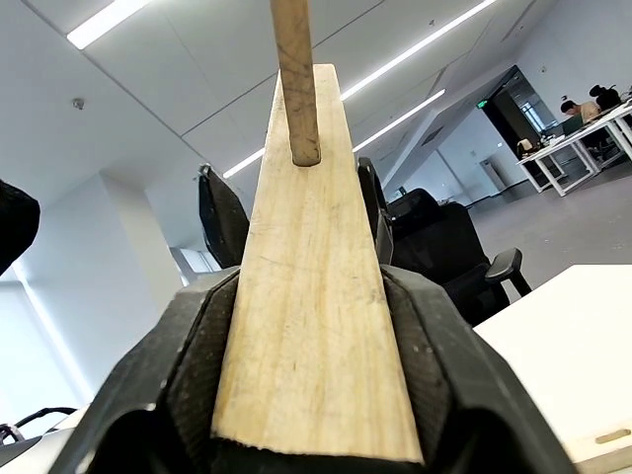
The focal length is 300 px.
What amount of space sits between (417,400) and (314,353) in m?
0.024

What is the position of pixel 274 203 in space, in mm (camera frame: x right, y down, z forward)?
(-14, -19, 106)

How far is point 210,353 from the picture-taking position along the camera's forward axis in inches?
2.66

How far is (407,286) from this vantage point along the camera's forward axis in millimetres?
75

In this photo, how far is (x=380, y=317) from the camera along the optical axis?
0.075 m

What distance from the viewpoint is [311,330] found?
0.075 m

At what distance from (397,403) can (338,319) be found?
0.023m

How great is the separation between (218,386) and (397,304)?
0.153ft

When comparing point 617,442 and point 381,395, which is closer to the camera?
point 381,395

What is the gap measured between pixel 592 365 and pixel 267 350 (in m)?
0.541

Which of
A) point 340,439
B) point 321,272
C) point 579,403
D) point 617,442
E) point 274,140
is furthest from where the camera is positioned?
point 579,403

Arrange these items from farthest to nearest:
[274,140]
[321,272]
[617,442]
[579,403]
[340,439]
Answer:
[579,403] > [617,442] > [274,140] > [321,272] > [340,439]

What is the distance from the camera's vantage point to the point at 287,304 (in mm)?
80

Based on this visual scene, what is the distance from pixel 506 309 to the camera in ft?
2.336

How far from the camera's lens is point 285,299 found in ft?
0.265

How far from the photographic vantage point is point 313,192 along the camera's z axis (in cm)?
10.9

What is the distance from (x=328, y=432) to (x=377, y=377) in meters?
0.015

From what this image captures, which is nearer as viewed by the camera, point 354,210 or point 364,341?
point 364,341

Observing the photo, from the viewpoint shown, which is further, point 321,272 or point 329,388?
point 321,272

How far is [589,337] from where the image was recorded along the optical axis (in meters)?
0.468

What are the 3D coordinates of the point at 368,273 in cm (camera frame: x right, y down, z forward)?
(1.6, 0.5, 8.4)

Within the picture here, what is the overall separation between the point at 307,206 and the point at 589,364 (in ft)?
1.738

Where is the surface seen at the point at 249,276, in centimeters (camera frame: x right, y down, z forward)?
(-1.8, 0.6, 8.7)
